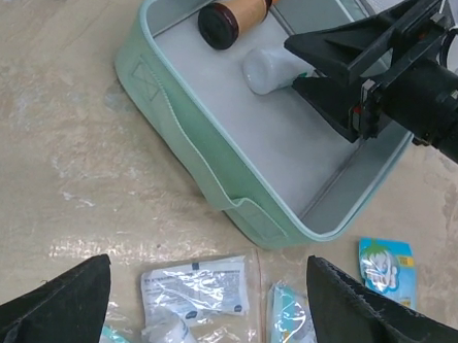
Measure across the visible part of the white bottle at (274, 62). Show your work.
Physical size ≈ 4.4 cm
Edges: (269, 46), (284, 87)
Size in the image = √((284 − 269)² + (87 − 46)²) = 44 px
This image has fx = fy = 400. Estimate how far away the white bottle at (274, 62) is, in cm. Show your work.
Depth = focal length × physical size ÷ size in the image = 400 × 4.4 ÷ 44 = 40.0 cm
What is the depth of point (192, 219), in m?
0.374
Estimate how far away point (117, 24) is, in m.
0.380
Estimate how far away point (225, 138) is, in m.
0.311
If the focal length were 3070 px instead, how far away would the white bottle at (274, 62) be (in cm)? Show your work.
Depth = focal length × physical size ÷ size in the image = 3070 × 4.4 ÷ 44 = 307.0 cm
